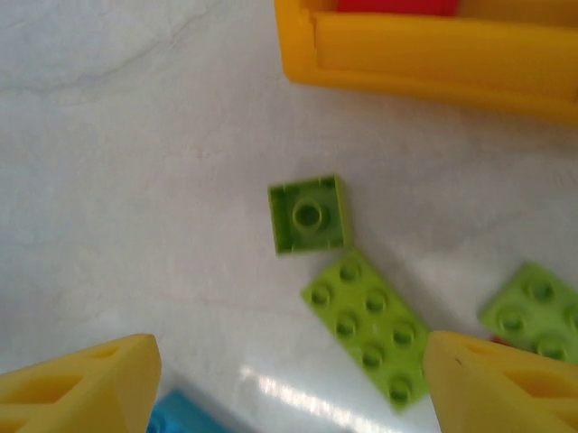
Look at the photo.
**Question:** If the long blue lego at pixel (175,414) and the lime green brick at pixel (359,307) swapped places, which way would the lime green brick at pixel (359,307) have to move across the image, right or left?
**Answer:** left

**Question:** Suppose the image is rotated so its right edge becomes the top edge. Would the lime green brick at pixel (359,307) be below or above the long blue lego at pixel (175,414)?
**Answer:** above

